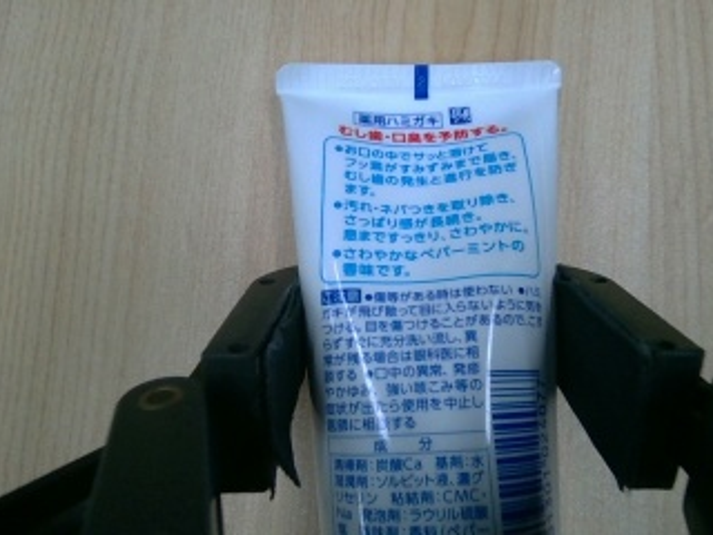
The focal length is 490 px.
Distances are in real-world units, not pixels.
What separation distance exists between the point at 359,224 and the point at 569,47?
75 mm

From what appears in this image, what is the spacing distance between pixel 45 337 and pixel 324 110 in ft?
0.28

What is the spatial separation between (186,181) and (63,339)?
0.05 metres

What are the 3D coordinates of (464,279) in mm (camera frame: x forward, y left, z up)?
(76, -17, -2)

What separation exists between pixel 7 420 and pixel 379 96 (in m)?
0.11

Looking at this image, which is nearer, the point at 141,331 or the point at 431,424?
the point at 431,424

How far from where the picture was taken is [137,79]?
0.389 feet

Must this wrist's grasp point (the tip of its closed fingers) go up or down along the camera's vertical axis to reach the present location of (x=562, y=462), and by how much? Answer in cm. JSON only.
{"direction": "down", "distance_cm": 3.8}

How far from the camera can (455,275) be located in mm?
76

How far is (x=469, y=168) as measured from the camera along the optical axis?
0.08 metres

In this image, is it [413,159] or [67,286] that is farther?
[67,286]

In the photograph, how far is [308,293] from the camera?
0.08 meters

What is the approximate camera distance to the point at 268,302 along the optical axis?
0.08 metres

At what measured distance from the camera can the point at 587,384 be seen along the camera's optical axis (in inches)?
2.96

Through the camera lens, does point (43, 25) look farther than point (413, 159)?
Yes

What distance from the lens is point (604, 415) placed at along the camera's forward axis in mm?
71

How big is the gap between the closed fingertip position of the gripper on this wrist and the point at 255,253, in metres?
0.04

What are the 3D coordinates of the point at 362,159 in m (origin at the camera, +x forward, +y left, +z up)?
(0.080, -0.001, 0.018)

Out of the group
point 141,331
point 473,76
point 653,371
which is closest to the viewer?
point 653,371

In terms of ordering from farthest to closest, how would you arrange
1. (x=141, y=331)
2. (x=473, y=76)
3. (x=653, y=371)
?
(x=141, y=331) > (x=473, y=76) > (x=653, y=371)

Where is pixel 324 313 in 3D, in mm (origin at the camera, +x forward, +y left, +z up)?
(79, 5, -7)

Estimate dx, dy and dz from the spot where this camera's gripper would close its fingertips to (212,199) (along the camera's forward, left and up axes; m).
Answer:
(0.004, 0.049, 0.022)

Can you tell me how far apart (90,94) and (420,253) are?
9.3 centimetres

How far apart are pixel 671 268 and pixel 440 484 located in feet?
0.25

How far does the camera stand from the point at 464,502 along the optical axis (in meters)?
0.07

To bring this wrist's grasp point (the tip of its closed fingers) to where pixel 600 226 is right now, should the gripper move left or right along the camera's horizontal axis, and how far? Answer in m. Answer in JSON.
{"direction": "right", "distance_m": 0.040}

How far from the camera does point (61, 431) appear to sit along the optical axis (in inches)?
4.48
